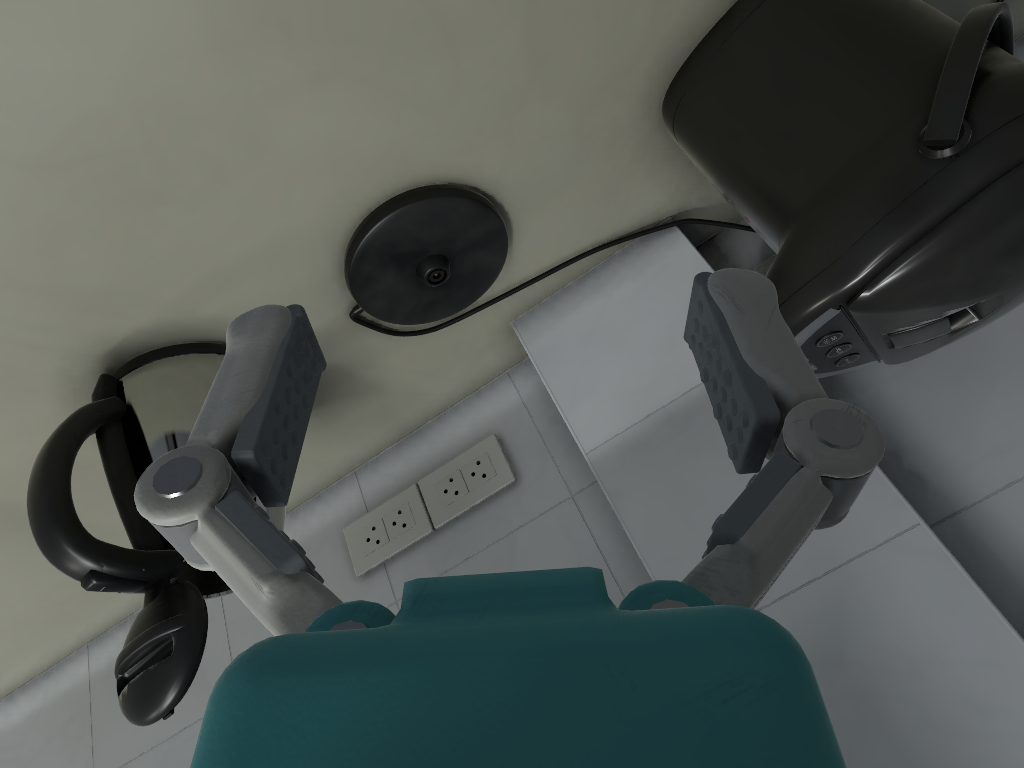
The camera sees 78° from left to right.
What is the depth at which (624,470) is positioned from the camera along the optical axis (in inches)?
24.39

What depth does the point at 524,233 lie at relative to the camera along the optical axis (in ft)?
2.084

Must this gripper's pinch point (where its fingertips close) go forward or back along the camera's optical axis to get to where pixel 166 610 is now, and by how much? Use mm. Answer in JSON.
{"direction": "forward", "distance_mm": 318}

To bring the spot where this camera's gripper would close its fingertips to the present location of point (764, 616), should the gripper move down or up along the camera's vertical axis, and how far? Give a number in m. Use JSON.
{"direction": "down", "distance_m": 0.035}

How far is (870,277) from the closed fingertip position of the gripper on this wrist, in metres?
0.391

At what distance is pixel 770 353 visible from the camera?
9.7 cm

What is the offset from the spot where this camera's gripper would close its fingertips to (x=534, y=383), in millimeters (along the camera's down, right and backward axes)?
(12, 30, -676)

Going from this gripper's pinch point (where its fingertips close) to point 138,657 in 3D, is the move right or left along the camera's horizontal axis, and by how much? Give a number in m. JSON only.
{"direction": "left", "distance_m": 0.255}

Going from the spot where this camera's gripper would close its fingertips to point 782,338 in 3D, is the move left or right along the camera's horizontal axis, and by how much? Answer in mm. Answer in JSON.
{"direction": "right", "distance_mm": 45}

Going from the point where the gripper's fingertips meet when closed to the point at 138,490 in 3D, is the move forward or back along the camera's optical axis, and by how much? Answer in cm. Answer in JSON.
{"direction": "back", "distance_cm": 3.2}

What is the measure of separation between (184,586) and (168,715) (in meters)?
0.082

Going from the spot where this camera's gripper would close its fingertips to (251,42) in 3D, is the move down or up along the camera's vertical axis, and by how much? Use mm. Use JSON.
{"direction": "up", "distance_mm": 205}

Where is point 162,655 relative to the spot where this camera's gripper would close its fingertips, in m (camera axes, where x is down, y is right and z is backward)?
(0.199, -0.238, -0.314)

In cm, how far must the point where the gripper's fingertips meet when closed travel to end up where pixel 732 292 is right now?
4.1

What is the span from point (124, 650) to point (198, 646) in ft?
0.199

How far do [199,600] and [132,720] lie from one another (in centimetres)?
8.4

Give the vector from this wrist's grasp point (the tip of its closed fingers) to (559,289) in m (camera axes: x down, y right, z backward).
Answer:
(-0.096, 0.057, -0.609)

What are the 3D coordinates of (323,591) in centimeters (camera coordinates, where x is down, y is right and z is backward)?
(2.6, -2.4, -8.1)

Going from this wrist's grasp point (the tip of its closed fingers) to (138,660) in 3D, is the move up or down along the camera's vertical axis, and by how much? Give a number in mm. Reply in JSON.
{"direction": "down", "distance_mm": 205}

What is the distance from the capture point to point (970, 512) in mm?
565
